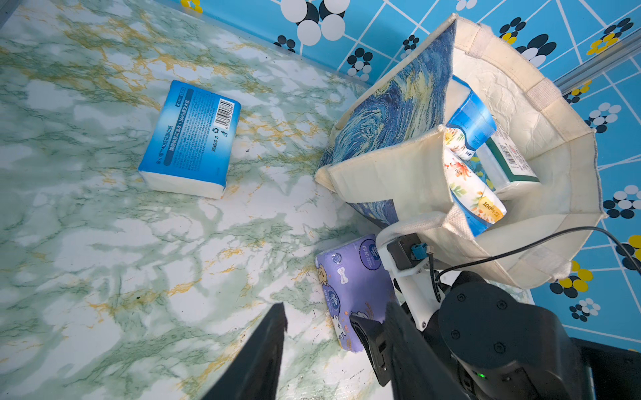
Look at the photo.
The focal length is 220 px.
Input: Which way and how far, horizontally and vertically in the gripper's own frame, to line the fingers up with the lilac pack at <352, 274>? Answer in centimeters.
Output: right: 3.3 centimetres, down: 17.6 centimetres
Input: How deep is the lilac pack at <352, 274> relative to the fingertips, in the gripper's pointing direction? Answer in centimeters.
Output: 18.7 centimetres
